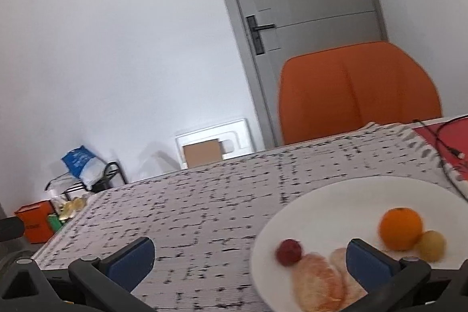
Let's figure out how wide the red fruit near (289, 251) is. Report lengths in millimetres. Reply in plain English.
It measures about 24 millimetres.
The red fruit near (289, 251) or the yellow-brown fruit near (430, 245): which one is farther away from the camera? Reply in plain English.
Farther: the red fruit
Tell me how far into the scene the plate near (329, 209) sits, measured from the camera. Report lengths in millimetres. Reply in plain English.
Roughly 309 millimetres from the viewpoint.
